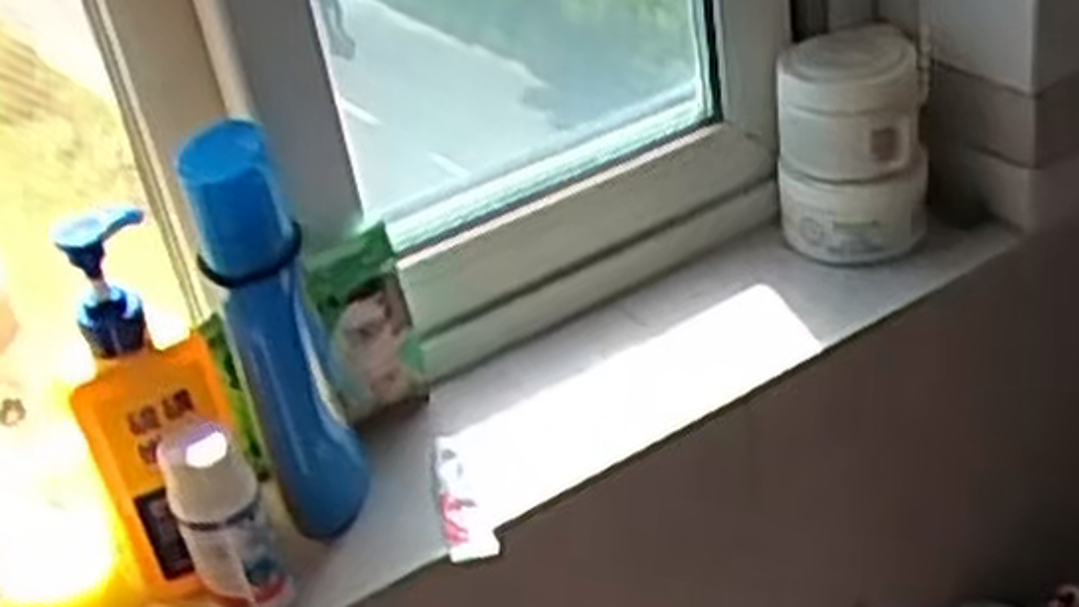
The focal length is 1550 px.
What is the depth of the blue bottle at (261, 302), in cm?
79.4
